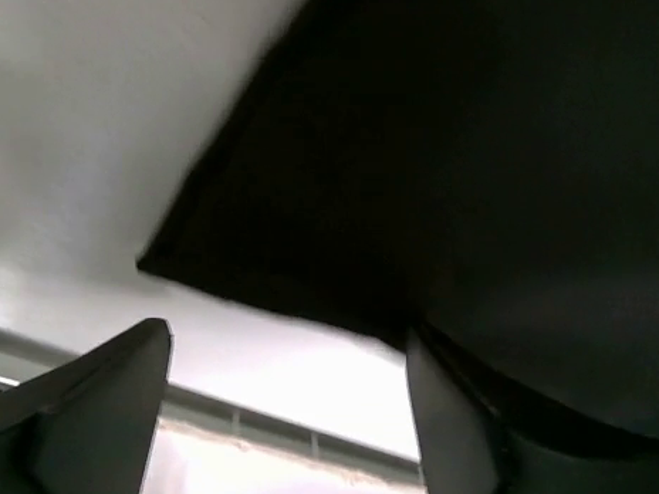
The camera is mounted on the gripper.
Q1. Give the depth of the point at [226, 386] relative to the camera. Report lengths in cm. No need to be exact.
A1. 21 centimeters

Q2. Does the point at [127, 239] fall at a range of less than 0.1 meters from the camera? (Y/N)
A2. N

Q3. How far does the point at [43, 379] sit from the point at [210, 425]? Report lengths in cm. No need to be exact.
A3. 15 centimeters

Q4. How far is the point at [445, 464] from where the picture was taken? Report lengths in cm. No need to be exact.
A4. 10 centimeters

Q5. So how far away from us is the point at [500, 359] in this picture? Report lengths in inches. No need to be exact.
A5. 7 inches

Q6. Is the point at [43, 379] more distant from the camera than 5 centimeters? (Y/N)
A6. Y

